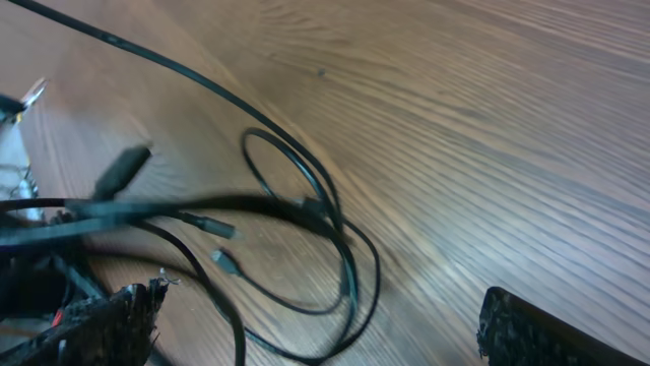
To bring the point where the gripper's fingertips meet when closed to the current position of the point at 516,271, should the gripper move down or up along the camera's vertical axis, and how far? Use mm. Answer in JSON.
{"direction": "down", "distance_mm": 37}

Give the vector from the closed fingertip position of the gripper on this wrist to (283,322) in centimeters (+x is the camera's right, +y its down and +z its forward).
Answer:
(-3.8, 10.8, 23.7)

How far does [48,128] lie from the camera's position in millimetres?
697

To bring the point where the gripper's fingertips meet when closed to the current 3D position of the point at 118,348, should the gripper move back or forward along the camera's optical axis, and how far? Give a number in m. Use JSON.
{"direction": "back", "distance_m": 0.018}

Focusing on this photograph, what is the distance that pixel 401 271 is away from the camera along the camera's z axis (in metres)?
0.295

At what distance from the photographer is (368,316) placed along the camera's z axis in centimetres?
29.7

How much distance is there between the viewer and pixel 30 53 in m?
0.724

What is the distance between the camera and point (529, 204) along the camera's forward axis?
0.266m

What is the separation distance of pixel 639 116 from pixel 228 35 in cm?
50.0

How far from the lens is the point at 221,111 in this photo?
465mm

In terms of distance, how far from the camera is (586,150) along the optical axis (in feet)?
0.851

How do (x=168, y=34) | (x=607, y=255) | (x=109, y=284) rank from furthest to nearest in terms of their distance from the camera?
(x=168, y=34), (x=109, y=284), (x=607, y=255)

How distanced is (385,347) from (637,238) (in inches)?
8.04

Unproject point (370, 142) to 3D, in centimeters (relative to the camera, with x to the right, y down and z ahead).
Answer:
(5.0, -4.0, 34.7)

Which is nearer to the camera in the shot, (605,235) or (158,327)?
(605,235)

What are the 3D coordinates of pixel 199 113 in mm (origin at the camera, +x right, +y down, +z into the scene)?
(-181, -100, 486)

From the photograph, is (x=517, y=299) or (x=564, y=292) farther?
(x=564, y=292)

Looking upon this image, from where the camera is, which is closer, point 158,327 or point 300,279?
point 300,279

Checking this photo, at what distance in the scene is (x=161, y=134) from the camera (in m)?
0.512

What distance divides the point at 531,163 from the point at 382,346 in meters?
0.201

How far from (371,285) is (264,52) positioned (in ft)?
1.119

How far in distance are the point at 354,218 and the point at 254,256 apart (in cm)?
12.5

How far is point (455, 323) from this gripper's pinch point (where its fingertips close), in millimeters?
218

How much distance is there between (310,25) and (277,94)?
103 mm

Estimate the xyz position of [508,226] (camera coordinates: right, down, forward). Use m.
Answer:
(0.153, 0.037, 0.269)

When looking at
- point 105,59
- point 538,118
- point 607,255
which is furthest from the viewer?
point 105,59

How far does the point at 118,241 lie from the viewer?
19.10 inches
